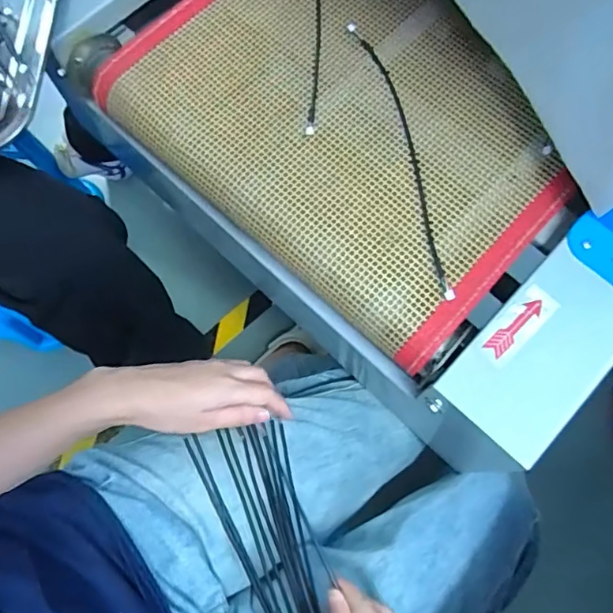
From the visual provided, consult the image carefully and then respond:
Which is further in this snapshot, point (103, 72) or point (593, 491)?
point (593, 491)

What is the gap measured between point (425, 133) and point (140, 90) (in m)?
0.261

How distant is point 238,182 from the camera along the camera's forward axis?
1.531 feet

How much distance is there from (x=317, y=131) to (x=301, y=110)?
0.028m

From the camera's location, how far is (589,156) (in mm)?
398

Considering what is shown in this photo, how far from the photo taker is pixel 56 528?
386 mm

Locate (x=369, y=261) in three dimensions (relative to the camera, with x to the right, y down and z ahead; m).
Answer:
(0.051, -0.037, 0.436)

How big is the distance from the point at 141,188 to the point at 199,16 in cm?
64.4

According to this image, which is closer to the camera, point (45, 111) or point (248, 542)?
point (248, 542)

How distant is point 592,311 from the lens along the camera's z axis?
15.93 inches

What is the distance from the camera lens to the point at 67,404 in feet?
1.240

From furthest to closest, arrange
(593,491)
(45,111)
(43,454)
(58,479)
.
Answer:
(593,491) → (45,111) → (58,479) → (43,454)

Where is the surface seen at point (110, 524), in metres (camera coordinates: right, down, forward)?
(-0.149, 0.166, 0.406)

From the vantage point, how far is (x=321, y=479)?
19.43 inches

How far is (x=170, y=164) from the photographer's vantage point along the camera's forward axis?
1.580 ft

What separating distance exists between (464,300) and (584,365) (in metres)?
0.097

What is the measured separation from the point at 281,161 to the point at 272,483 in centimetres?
28.1

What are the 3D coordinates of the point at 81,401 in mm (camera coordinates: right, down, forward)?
(-160, 68, 379)

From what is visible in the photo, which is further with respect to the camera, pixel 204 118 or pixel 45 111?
pixel 45 111

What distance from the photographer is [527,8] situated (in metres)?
0.390

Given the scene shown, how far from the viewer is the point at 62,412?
0.375 metres

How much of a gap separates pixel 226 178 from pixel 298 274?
4.19 inches

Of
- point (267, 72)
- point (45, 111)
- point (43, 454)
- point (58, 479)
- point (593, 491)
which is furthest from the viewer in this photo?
point (593, 491)
